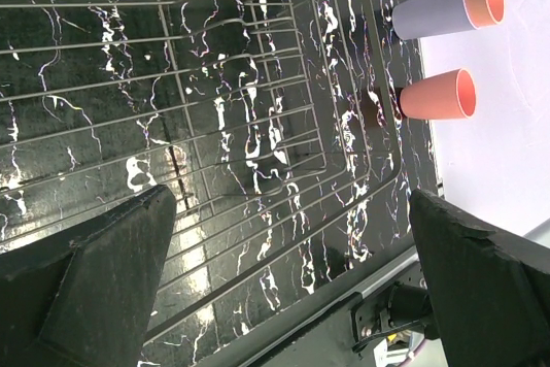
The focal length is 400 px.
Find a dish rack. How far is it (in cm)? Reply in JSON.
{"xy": [175, 72], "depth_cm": 36.6}
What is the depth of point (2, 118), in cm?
28.0
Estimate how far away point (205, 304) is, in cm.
25.9
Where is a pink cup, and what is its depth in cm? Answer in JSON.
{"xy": [443, 97], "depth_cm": 61.6}
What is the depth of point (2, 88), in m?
0.281
